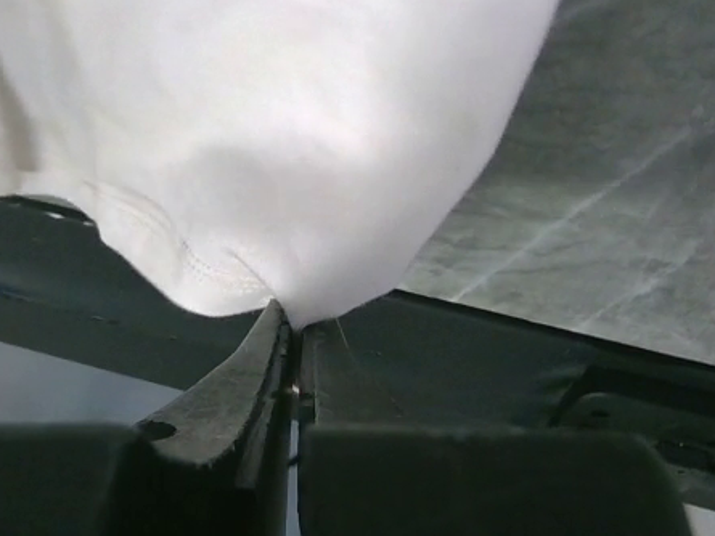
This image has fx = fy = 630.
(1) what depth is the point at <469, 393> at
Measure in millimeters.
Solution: Approx. 255 mm.
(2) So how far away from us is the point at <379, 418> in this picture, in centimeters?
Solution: Approx. 8.0 cm.
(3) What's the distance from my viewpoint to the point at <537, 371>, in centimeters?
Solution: Approx. 23.4 cm.
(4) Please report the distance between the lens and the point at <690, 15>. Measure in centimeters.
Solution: Approx. 12.3 cm.
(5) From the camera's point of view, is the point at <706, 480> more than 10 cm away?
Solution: Yep.
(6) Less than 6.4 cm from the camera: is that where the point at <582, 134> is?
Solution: Nope.
